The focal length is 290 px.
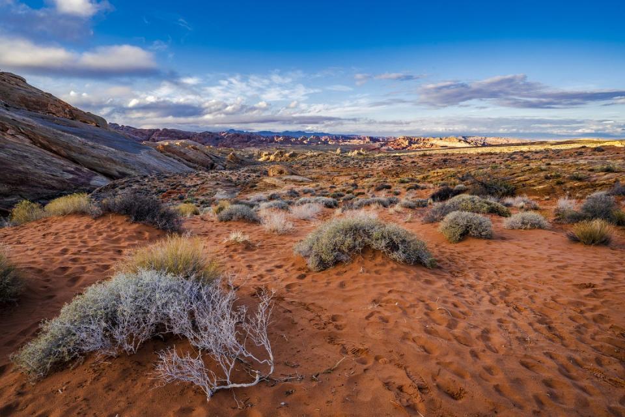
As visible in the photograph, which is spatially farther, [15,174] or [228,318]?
[15,174]

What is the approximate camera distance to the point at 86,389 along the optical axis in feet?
8.70

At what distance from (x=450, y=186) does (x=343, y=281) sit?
1463 centimetres

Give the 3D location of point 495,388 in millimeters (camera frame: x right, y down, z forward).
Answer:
(1822, 1796, 2893)

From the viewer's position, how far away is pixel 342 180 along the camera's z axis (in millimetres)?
27781

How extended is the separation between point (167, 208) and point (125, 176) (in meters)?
23.3

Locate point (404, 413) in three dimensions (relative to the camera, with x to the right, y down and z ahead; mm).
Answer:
(805, 1789, 2533)

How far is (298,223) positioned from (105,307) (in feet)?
28.0

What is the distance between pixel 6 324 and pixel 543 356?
263 inches

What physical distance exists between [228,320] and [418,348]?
226 cm

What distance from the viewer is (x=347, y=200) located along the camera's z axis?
17.3 metres

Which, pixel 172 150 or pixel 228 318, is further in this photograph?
pixel 172 150

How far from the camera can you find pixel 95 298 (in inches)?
126

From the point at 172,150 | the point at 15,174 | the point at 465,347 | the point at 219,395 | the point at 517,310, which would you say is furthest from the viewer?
the point at 172,150

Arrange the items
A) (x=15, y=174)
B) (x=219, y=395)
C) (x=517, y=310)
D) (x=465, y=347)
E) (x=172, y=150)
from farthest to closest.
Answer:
1. (x=172, y=150)
2. (x=15, y=174)
3. (x=517, y=310)
4. (x=465, y=347)
5. (x=219, y=395)

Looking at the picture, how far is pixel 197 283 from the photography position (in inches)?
156

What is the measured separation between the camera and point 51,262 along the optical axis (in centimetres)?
569

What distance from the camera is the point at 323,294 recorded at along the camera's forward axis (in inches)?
195

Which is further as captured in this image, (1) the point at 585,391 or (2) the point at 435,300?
(2) the point at 435,300

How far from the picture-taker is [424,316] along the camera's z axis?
13.9 ft

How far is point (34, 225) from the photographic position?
29.9 ft

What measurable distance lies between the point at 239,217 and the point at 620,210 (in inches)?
506

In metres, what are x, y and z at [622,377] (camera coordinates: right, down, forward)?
(3.31, 1.80, 3.09)
